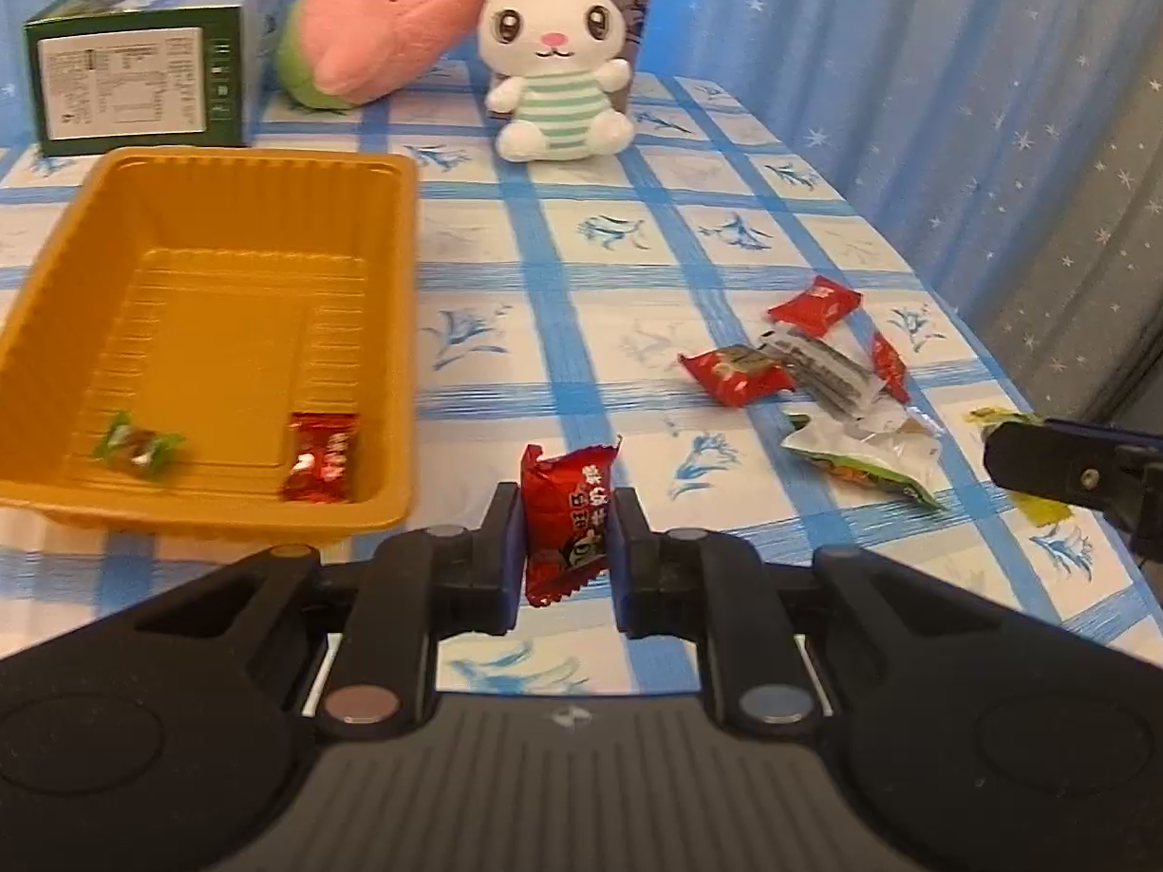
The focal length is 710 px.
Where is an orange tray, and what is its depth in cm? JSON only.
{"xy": [211, 292], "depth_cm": 40.4}
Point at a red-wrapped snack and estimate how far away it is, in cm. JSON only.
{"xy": [565, 493], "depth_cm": 14.5}
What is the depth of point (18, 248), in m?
0.399
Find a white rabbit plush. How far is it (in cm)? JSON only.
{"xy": [553, 35], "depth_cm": 54.3}
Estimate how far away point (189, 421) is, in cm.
33.3
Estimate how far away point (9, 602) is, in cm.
23.0
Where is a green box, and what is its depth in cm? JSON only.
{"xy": [159, 52], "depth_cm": 47.2}
